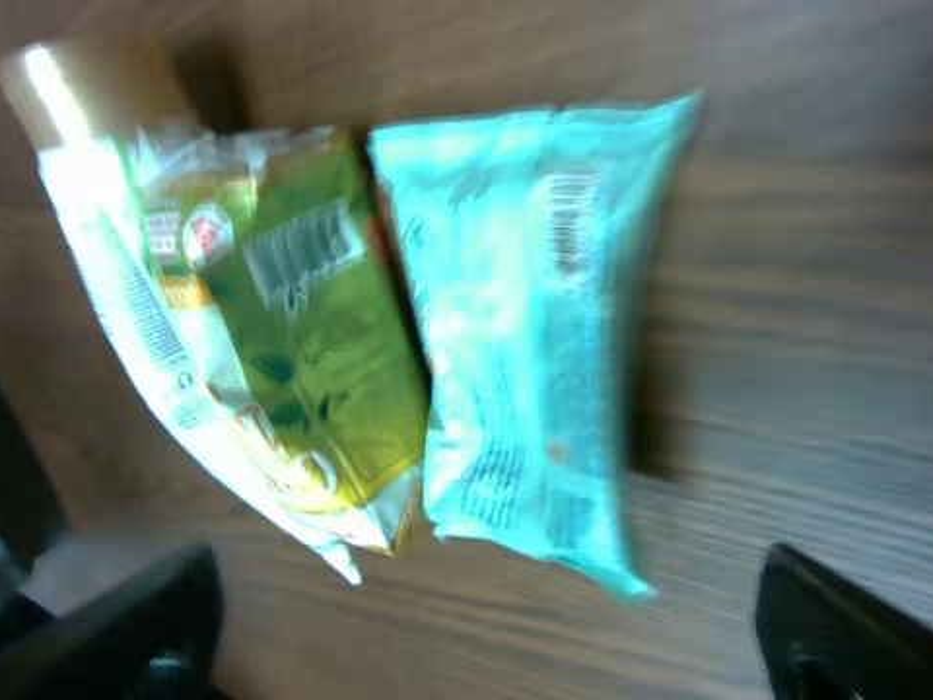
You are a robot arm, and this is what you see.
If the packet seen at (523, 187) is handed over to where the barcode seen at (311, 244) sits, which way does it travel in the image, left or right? left
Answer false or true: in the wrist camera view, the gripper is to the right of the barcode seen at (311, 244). true
